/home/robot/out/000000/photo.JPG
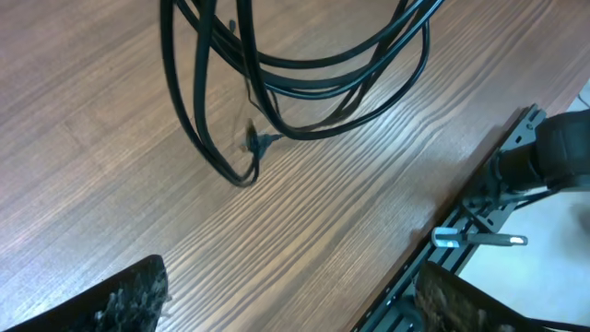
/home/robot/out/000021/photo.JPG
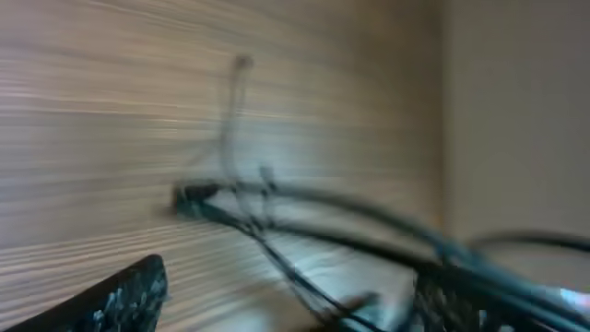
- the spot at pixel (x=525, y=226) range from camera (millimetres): 730
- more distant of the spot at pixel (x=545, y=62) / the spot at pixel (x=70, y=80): spot at pixel (x=545, y=62)
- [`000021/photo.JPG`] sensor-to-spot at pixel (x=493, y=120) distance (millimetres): 767
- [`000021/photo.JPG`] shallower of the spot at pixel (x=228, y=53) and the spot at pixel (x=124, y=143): spot at pixel (x=124, y=143)
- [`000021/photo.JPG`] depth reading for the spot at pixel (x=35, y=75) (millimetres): 263
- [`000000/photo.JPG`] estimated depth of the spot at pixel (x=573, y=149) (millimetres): 327
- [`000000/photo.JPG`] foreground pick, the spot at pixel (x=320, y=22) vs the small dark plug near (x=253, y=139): small dark plug near (x=253, y=139)
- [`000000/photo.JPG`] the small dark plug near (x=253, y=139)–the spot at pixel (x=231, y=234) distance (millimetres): 133
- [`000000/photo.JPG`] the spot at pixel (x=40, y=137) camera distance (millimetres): 380
